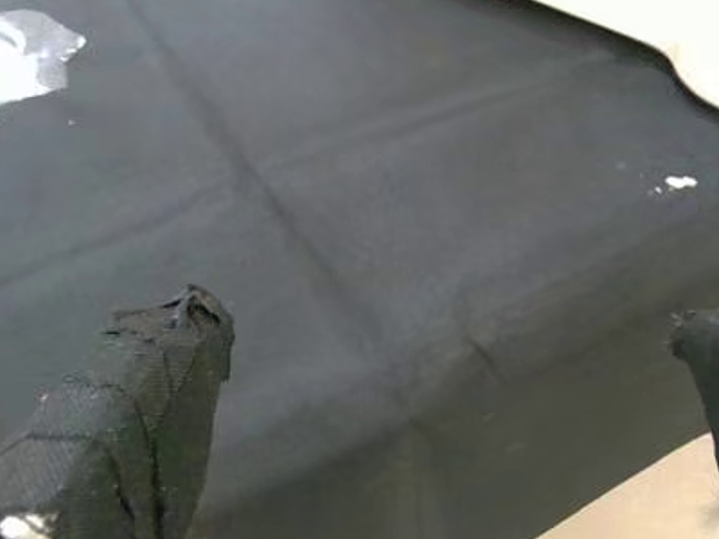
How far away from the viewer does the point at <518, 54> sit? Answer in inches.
11.0 in.
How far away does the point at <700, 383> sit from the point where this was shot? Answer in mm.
99 mm.
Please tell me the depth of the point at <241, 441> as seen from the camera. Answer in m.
0.184 m.
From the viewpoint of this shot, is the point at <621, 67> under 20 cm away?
No.
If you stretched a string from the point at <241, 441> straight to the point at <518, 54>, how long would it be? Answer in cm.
18.2 cm.
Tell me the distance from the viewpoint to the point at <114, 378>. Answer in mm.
79 mm.
